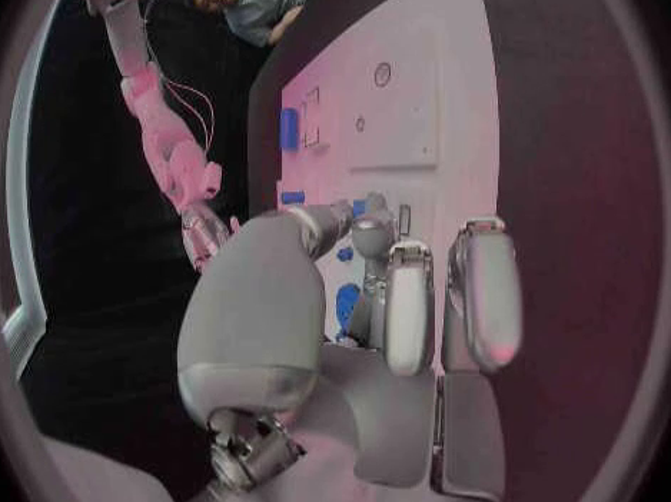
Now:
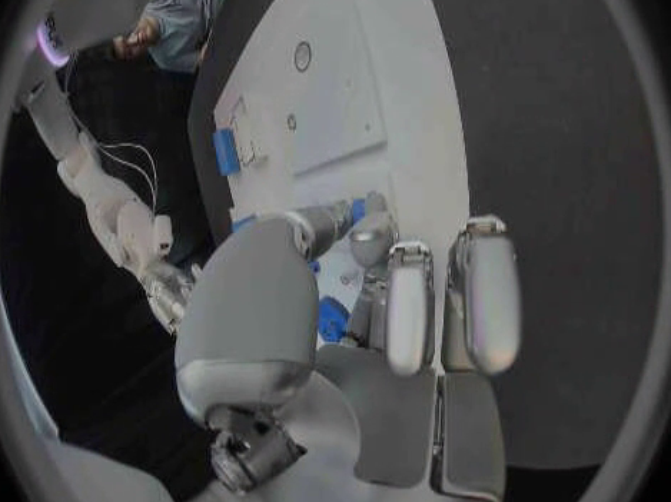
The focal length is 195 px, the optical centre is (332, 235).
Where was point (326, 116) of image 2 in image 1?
[392, 130]
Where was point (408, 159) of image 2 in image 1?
[451, 186]
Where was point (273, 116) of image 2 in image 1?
[344, 114]
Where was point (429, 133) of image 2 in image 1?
[472, 171]
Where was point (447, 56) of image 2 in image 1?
[497, 115]
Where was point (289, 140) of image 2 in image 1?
[354, 139]
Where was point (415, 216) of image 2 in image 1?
[447, 234]
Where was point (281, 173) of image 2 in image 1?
[338, 164]
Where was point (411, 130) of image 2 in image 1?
[458, 164]
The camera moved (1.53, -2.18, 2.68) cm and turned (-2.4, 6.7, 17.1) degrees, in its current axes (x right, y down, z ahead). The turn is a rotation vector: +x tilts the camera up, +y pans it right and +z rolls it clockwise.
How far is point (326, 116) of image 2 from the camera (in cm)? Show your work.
Match in image 1: (392, 130)
Lens distortion: too large to triangulate
Depth ≈ 14.5 cm
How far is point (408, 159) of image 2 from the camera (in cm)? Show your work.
Match in image 1: (451, 186)
Lens distortion: too large to triangulate
Depth ≈ 12.2 cm
